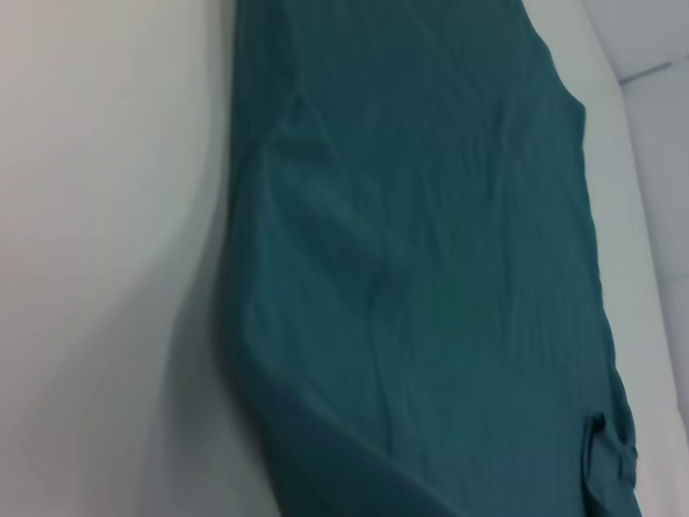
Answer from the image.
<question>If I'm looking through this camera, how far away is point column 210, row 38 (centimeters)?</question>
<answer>About 25.9 cm from the camera.</answer>
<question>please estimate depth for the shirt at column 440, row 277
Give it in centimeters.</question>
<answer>About 37.9 cm.</answer>
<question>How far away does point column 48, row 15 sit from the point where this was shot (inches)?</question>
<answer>7.8 in or so.</answer>
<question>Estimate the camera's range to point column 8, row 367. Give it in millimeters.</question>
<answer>Roughly 160 mm.</answer>
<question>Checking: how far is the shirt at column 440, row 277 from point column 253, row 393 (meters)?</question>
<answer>approx 0.179 m</answer>
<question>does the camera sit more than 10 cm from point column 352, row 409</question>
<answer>yes</answer>
